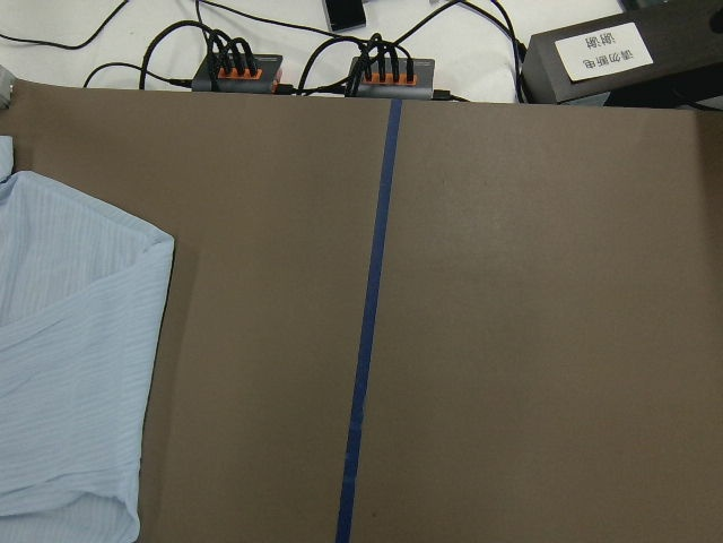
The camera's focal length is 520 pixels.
Q: The surface at (355, 232) vs the surface at (150, 79): is the first one farther from the camera? Yes or no?
A: no
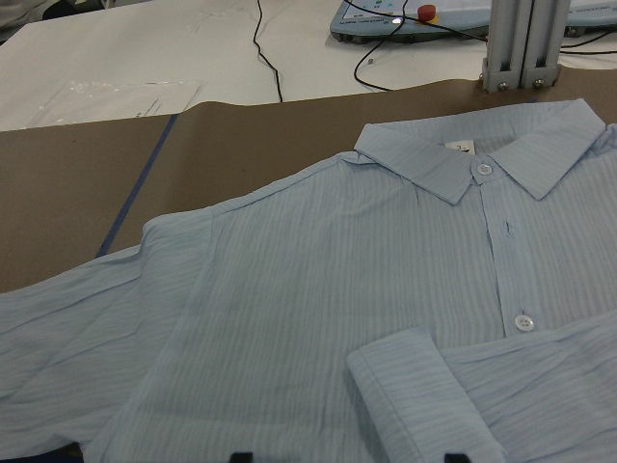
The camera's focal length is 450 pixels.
Q: The surface at (565, 345) vs the surface at (322, 105): is the first one farther from the camera? Yes or no?
A: no
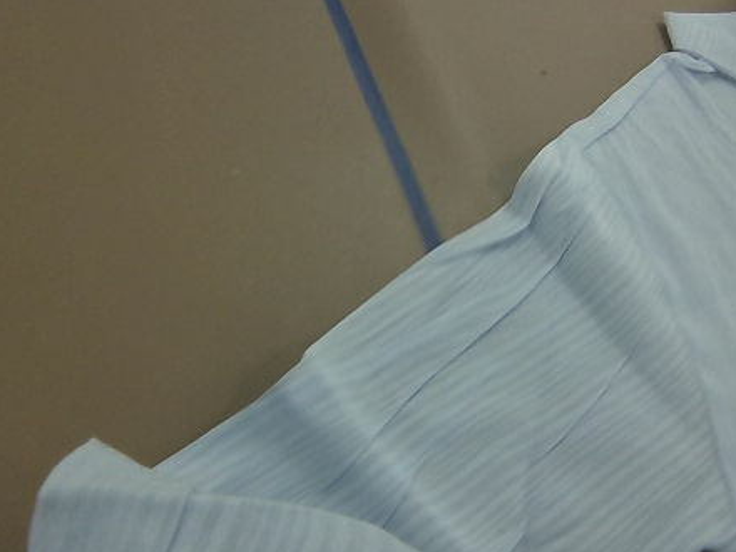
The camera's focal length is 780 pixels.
Q: The surface at (447, 480) vs the surface at (101, 35): is the first one farther from the camera? Yes or no?
A: no
